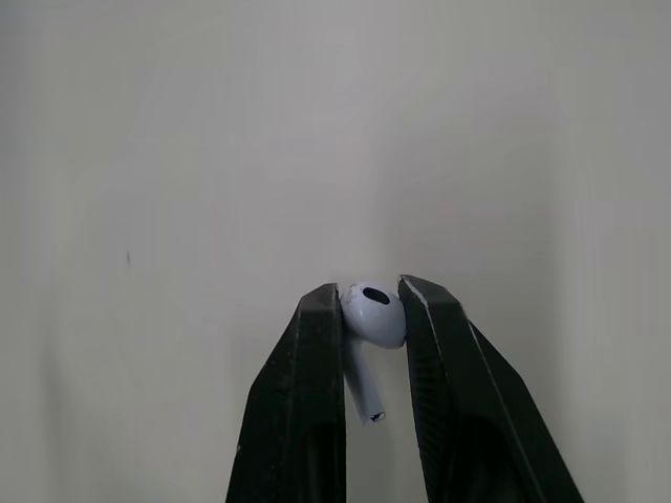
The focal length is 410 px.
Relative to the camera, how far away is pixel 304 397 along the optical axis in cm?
6.3

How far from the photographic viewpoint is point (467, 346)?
0.227 ft

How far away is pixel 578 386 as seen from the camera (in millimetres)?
116

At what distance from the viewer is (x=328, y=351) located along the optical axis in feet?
0.232

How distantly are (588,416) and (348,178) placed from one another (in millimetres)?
97

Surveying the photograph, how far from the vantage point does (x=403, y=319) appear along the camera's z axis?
89mm

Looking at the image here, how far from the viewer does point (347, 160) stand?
119 mm

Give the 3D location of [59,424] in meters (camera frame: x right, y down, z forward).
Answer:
(-0.087, 0.054, 0.127)

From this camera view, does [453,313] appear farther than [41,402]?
No

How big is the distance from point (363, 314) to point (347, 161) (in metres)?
0.051

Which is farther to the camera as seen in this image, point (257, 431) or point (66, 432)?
point (66, 432)

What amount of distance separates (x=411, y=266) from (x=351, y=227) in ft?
0.067

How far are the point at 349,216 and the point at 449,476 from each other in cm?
7.2

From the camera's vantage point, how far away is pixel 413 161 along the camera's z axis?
4.63 inches

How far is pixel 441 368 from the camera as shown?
6.6 cm

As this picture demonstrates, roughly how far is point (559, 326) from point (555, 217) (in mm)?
31

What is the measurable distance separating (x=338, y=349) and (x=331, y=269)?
4.8cm

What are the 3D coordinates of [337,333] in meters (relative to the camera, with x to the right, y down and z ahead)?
(0.000, 0.015, 0.075)

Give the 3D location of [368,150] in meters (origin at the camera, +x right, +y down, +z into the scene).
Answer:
(0.009, -0.030, 0.118)

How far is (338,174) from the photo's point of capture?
0.390 ft
